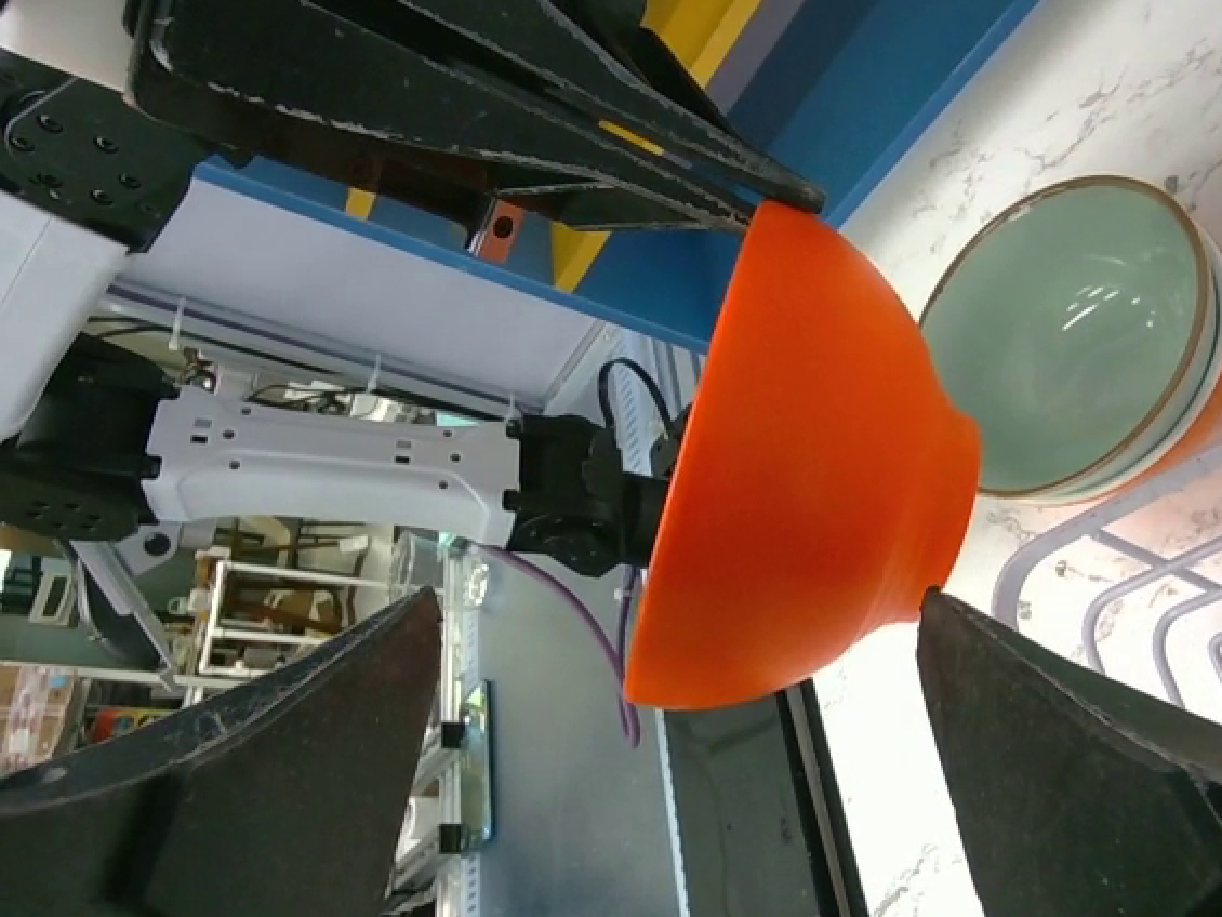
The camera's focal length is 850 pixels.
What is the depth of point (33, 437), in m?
0.410
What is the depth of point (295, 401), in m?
0.823
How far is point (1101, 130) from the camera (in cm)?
38.8
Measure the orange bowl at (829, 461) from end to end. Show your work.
Real span ≈ 8.3 cm
Endpoints: (767, 692), (881, 277)
Span in the image = √((881 - 767)² + (692 - 277)²) = 430 px
